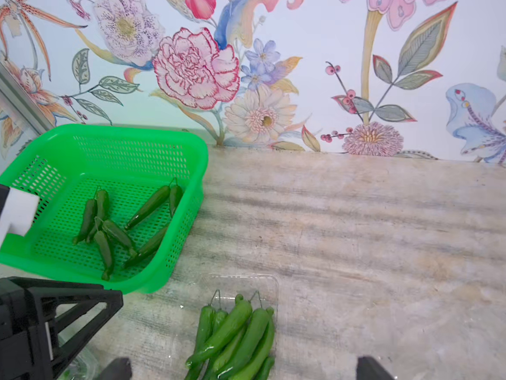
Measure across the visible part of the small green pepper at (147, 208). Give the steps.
Physical size ≈ 10.0 cm
Edges: (127, 229), (169, 187)
Size in the image = √((169 − 127)² + (229 − 187)²) = 59 px
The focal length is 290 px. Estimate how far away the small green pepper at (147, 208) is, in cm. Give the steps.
Depth = focal length × physical size ÷ size in the image = 290 × 10.0 ÷ 59 = 49.2 cm
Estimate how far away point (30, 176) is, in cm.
54.5
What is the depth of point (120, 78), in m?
0.53
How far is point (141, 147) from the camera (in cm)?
52.4
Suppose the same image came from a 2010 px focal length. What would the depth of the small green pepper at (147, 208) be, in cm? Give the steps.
Depth = focal length × physical size ÷ size in the image = 2010 × 10.0 ÷ 59 = 340.7 cm
